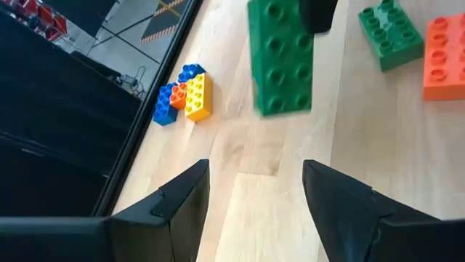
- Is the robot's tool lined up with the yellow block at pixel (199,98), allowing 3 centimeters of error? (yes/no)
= no
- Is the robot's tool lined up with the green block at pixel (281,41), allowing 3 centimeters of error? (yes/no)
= no
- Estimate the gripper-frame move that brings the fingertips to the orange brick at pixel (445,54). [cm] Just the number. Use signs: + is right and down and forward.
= [13.9, -5.2, 7.9]
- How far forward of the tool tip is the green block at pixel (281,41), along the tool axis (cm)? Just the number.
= 3.2
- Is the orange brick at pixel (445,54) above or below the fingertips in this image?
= above
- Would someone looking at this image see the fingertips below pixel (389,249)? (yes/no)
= no
